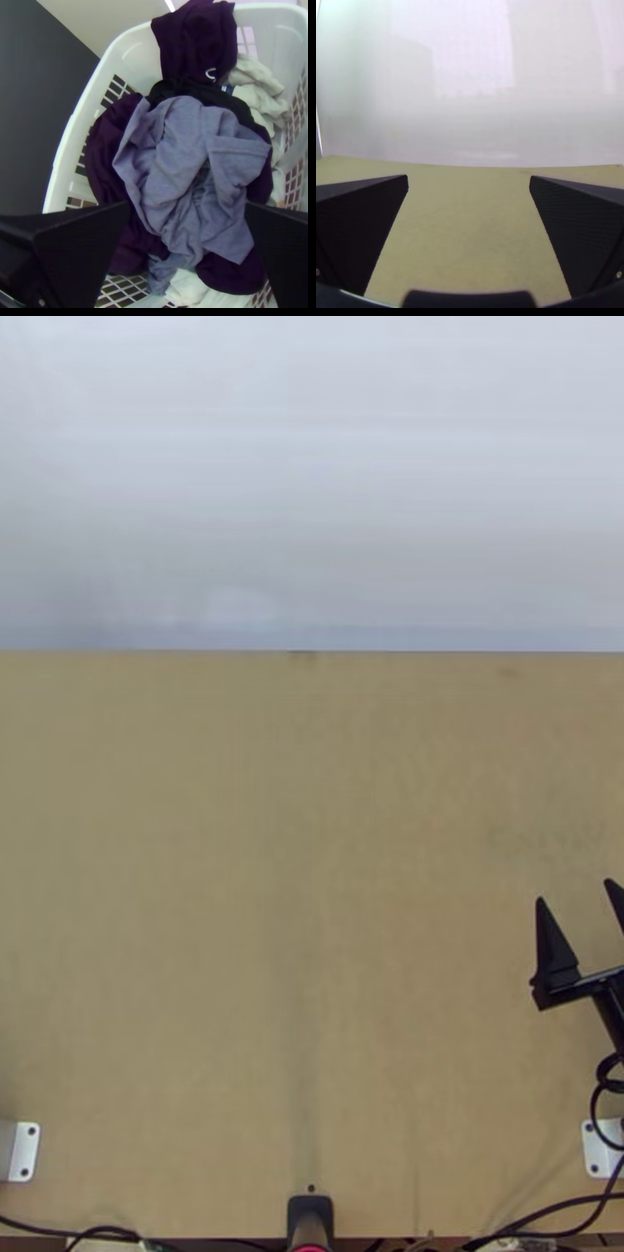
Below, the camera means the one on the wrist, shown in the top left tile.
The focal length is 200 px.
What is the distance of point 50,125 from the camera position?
81.6 cm

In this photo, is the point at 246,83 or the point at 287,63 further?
the point at 246,83

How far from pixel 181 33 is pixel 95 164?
0.872ft

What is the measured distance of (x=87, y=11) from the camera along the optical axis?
0.638 m

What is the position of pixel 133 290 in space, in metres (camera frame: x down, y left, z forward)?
(0.268, 0.051, 0.321)

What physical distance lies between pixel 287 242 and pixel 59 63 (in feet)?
3.362

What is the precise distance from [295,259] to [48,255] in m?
0.086

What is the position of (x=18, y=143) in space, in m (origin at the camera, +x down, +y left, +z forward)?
(-0.046, 0.583, 0.689)

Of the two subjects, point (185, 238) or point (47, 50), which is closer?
point (185, 238)

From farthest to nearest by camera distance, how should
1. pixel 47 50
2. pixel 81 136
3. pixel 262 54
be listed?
1. pixel 47 50
2. pixel 81 136
3. pixel 262 54

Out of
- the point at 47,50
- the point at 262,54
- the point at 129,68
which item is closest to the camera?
the point at 262,54

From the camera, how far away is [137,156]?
10.82 inches

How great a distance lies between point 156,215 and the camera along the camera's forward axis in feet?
0.790

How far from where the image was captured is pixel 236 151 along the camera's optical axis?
205mm

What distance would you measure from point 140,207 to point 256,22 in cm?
34.1

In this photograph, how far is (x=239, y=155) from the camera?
8.04 inches

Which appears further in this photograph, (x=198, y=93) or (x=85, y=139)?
(x=85, y=139)

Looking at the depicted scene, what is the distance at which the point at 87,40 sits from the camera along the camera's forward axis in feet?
2.799

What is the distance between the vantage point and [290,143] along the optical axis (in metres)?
0.277

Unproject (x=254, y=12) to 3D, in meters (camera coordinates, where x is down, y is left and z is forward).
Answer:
(-0.233, -0.151, 0.227)

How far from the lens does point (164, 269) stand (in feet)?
0.976

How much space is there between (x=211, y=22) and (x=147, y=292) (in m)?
0.511

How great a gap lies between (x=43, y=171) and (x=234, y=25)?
88.2cm
